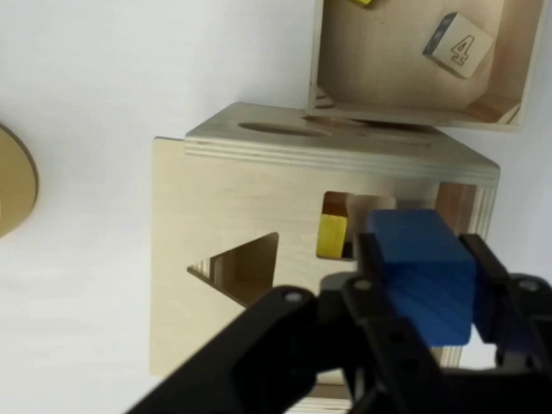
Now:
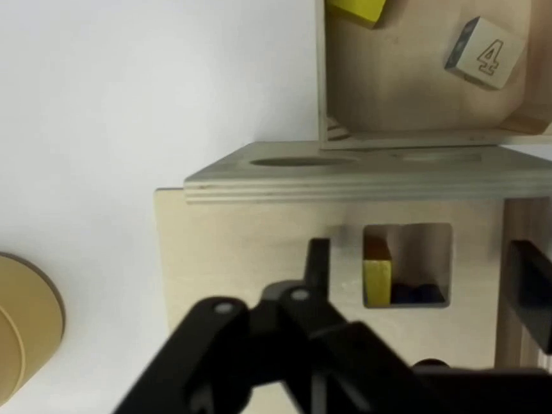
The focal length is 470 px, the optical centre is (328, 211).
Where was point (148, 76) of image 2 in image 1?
out of view
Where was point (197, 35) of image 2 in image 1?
out of view
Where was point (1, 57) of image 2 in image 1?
out of view
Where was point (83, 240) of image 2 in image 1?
[66, 117]
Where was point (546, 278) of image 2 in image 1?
on the gripper
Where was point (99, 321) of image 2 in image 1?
[70, 198]
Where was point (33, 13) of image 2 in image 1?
out of view
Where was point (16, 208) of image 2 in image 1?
[2, 73]
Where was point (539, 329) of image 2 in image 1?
on the gripper
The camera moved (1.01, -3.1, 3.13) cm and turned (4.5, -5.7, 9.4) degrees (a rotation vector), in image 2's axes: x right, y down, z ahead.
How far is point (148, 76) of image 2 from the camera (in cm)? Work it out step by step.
Match in image 1: out of view, so can't triangulate
Depth by eye ≈ 29.4 cm
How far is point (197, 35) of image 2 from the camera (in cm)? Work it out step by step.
Match in image 1: out of view, so can't triangulate
Depth by eye ≈ 28.8 cm
